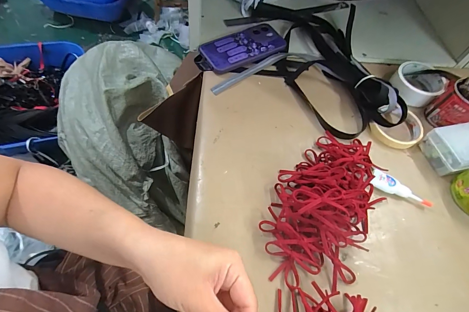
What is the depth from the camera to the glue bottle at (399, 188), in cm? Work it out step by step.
Opposite edges: (373, 176), (432, 206)
Real size parallel to the image plane ≈ 10.3 cm
Apparent size = √((432 − 373)² + (206 − 176)²) = 66 px
Focal length ≈ 260 px
Depth = focal length × real size / apparent size = 260 × 10.3 / 66 = 40.6 cm
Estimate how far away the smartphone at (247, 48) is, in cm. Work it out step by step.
Opposite edges: (205, 63), (280, 36)
Real size parallel to the image plane ≈ 16.4 cm
Apparent size = √((280 − 205)² + (63 − 36)²) = 80 px
Depth = focal length × real size / apparent size = 260 × 16.4 / 80 = 53.3 cm
